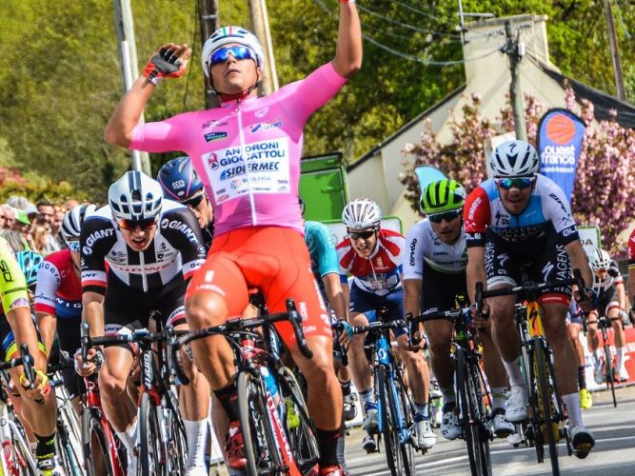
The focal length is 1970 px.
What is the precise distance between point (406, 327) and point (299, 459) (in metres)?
4.79

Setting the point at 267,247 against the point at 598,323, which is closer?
the point at 267,247

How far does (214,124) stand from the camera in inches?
403

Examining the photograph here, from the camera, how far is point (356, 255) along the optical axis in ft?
55.3

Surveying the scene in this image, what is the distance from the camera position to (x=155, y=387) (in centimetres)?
1096

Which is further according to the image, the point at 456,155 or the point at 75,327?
the point at 456,155

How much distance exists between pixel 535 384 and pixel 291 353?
2.92 meters

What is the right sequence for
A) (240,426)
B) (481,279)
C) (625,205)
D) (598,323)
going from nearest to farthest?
(240,426), (481,279), (598,323), (625,205)

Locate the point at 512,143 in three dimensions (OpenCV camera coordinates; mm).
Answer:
(1315, -638, 13359)

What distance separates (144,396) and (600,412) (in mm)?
15156

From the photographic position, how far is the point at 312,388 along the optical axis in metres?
10.0

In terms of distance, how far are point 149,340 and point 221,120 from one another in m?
1.25

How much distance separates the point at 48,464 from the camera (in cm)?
1142

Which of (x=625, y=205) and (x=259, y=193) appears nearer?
(x=259, y=193)

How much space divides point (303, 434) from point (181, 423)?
1.21 m

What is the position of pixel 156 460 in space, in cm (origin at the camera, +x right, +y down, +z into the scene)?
(-88, 121, 1073)

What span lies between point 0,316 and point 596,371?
77.2ft

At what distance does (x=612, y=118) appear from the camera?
75624 millimetres

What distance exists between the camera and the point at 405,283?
14.9m

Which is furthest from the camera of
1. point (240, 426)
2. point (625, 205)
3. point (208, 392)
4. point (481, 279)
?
point (625, 205)

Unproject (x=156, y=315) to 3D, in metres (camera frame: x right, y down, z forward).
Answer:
(-0.96, 0.46, 11.78)

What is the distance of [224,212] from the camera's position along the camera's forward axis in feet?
33.3

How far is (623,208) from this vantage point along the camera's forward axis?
233ft
